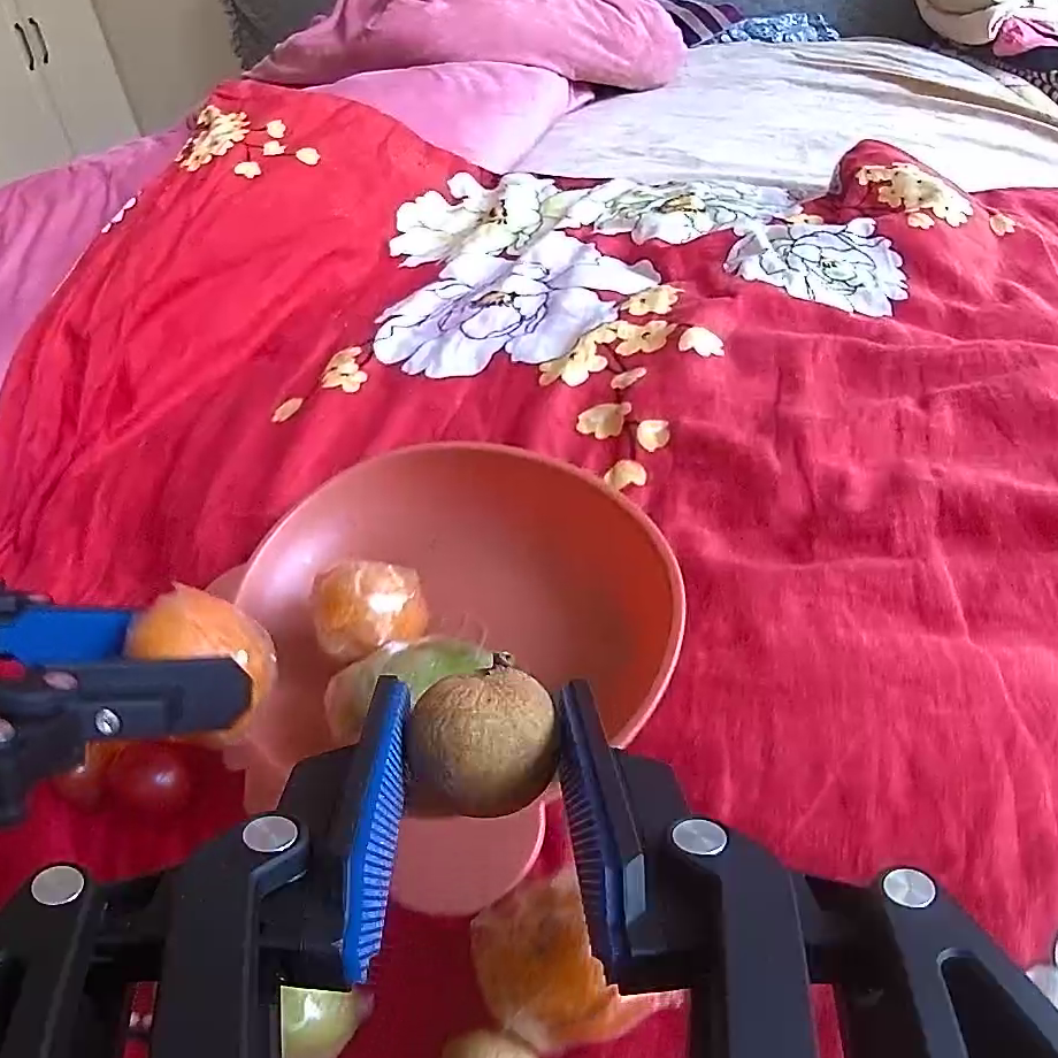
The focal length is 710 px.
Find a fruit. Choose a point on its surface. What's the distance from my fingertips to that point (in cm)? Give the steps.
Where the fingertips would meet: pixel (486, 721), depth ≈ 12.9 cm
Fruit: pixel (480, 733), depth ≈ 10.6 cm
Ahead = object depth - fingertip depth = 10.6 - 12.9 = -2.3 cm
Right of the fingertips ≈ -0.1 cm
Down from the fingertips ≈ -0.5 cm
Straight-line distance = √(ahead² + right² + down²) = √((-2.3)² + (-0.1)² + (-0.5)²) = 2.4 cm
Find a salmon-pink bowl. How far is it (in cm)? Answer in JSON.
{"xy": [544, 566], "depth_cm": 23.2}
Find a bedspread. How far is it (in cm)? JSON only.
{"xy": [1049, 566], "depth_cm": 17.1}
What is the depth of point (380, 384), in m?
0.345
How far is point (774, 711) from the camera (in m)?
0.169
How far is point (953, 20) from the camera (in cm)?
104.8
